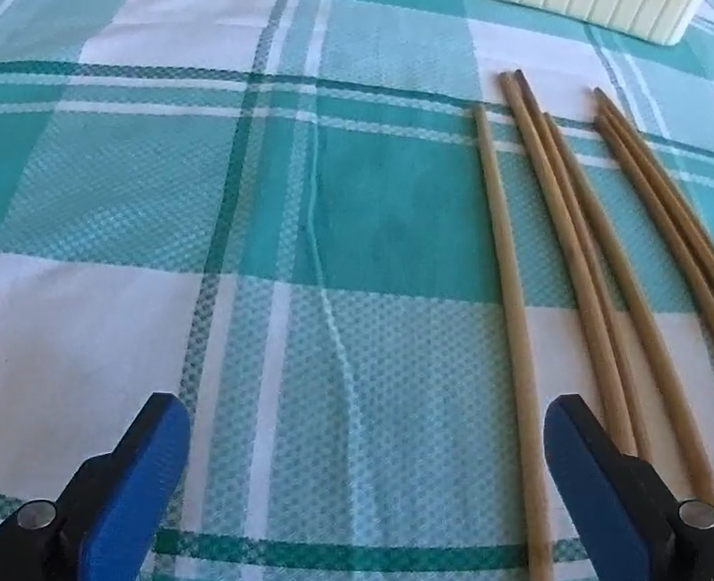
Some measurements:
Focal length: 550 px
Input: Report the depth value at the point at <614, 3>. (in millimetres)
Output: 273
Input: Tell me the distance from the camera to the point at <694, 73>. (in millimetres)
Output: 282
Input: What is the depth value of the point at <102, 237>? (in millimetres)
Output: 164
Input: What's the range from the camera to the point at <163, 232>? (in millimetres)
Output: 169
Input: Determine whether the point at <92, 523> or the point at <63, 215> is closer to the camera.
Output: point at <92, 523>
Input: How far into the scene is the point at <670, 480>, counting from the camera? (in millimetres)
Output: 147
